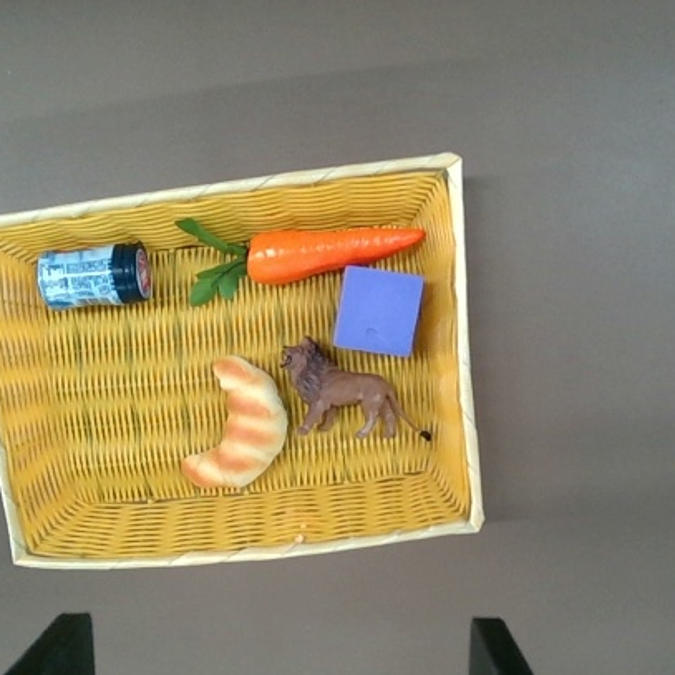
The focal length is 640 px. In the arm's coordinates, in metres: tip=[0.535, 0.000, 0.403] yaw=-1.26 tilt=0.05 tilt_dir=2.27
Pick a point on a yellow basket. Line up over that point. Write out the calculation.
Yellow basket: at (219, 539)
Going straight down, the gripper lands at: (332, 409)
Gap right in the image ≈ -0.093 m
Gap up in the image ≈ -0.103 m
Image right, in the arm's axes = (cos(yaw), sin(yaw)) = (cos(-1.26), sin(-1.26)) = (0.306, -0.952)
Image up, in the arm's axes = (-sin(yaw), cos(yaw)) = (0.952, 0.306)
Move = gap right × image right + gap up × image up = -0.093 × (0.306, -0.952) + (-0.103) × (0.952, 0.306) = (-0.127, 0.057) m
Goal = tip + move = (0.535, 0.000) + (-0.127, 0.057) = (0.408, 0.057) m
Distance to move = √((-0.127)² + 0.057²) = 0.139 m
Already lined up (within 0.02 m)? 0.139 ≥ 0.02, so no
